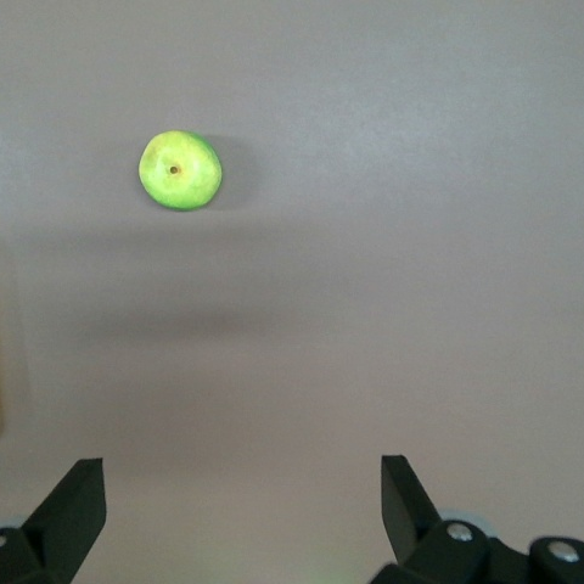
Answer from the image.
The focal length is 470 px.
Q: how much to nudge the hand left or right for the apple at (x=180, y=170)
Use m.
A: 0.077 m to the left.
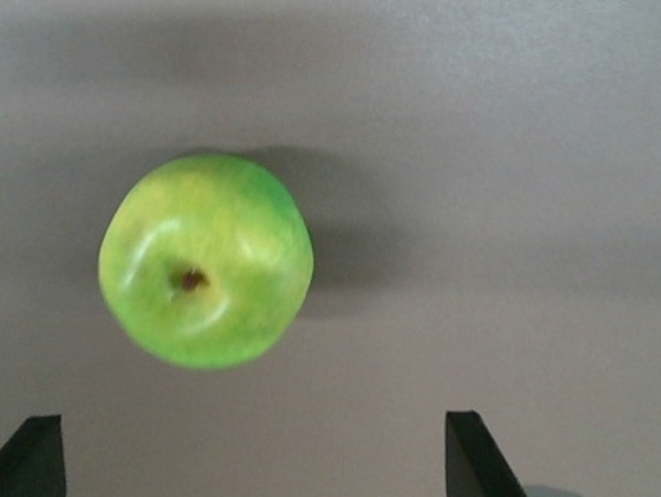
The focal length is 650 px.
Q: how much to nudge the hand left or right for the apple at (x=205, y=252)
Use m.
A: 0.021 m to the left.
